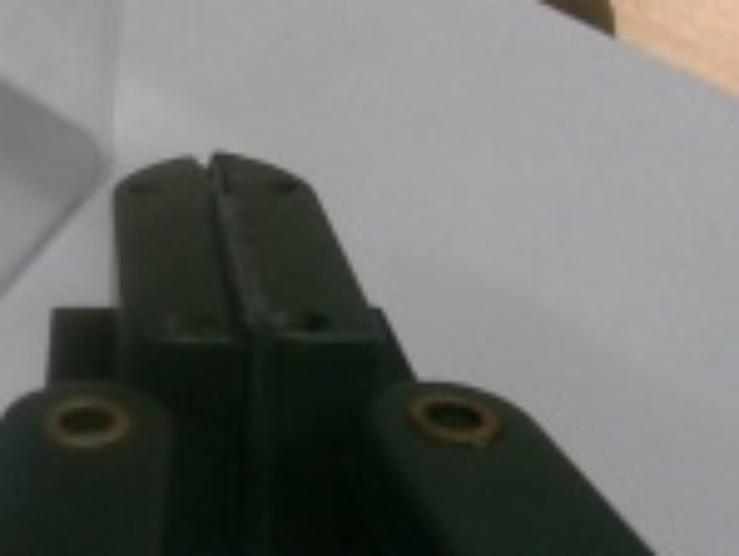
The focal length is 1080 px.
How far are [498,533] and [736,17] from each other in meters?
0.224

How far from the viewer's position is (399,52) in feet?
0.696

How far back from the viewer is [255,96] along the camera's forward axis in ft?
0.654

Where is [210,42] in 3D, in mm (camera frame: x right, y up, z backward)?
(-30, 45, -204)

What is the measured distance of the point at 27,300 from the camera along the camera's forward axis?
6.65 inches

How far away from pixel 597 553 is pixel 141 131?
142mm

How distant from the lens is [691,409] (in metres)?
0.188

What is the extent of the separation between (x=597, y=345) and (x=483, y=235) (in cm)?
2.5

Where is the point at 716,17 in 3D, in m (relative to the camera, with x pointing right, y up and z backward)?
(0.075, 0.059, -0.263)

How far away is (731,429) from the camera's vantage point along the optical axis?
0.618 ft

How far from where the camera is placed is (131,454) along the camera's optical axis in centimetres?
6.7

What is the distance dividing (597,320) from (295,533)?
12.0 centimetres

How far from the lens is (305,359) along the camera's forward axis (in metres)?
0.079

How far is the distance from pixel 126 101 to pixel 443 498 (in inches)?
5.58

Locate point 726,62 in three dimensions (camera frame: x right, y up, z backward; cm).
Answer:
(7.5, 4.8, -25.6)

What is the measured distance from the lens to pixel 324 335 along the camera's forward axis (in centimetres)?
8.0

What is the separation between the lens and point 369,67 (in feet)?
0.685

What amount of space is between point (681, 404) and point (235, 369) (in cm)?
12.4
